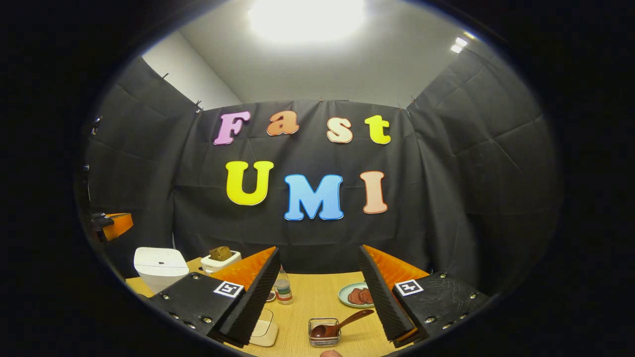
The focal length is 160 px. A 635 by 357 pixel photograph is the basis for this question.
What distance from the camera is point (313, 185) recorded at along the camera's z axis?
948 mm

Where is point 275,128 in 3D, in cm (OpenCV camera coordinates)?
(-30.5, -42.3, 104.2)

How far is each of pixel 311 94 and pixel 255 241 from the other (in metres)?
2.703

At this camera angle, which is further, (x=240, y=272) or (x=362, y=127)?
(x=362, y=127)

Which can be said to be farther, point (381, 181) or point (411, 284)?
point (381, 181)

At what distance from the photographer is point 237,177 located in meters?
0.928

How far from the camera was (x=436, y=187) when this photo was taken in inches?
28.72

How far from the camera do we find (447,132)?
692mm

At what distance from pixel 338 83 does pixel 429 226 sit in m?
2.531

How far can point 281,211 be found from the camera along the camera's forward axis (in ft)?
2.965

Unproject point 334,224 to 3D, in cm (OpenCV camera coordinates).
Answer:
(8.8, 28.3, 88.6)

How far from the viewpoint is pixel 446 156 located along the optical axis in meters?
0.703

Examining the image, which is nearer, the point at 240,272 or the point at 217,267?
the point at 240,272

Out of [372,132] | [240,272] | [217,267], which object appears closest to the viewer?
[240,272]

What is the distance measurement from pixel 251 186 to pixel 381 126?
40.52 inches

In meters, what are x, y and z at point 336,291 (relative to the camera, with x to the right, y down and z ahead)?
(0.073, 0.528, 0.519)

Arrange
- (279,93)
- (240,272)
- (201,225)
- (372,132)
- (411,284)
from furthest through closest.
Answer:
(279,93) → (372,132) → (201,225) → (240,272) → (411,284)

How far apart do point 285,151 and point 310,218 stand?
50.7 centimetres

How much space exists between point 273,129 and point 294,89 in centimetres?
193.0

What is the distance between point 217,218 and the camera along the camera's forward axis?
0.860 meters

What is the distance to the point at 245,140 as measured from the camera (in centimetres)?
100.2

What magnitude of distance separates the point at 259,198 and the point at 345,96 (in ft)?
8.108

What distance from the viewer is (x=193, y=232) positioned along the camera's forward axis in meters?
0.799
